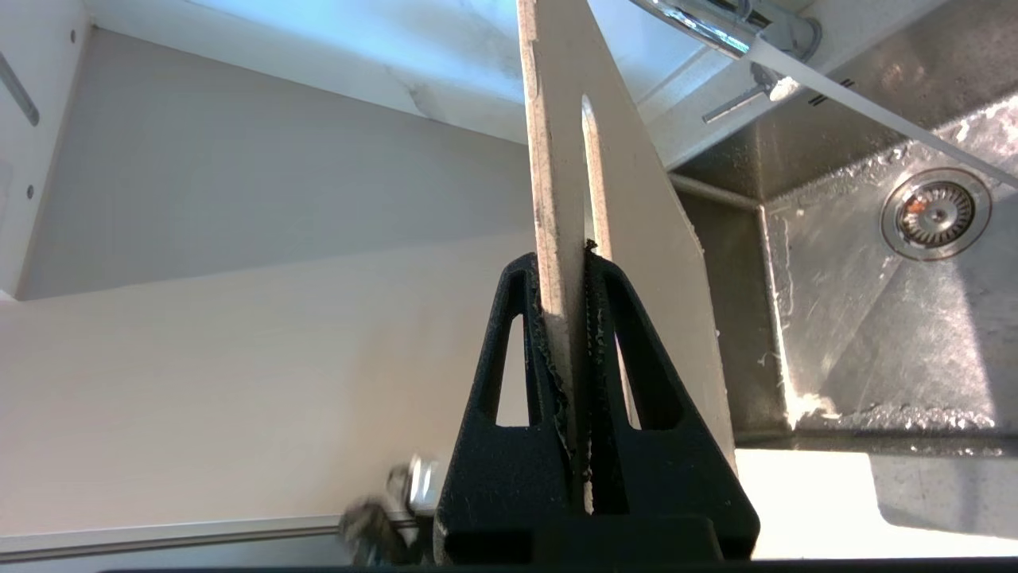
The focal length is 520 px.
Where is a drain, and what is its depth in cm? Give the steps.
Position in the image: (934, 220)
Edges: (936, 169), (936, 259)
Apparent size = 259 - 169 = 90 px
Physical size ≈ 11.2 cm
Depth = focal length * physical size / apparent size = 520 * 11.2 / 90 = 64.7 cm
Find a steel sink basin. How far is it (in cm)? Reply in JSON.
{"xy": [864, 273], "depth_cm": 69.2}
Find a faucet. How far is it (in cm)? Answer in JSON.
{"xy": [775, 25], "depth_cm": 52.9}
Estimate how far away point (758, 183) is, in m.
0.782
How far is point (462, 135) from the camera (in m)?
0.829
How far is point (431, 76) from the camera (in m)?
0.706
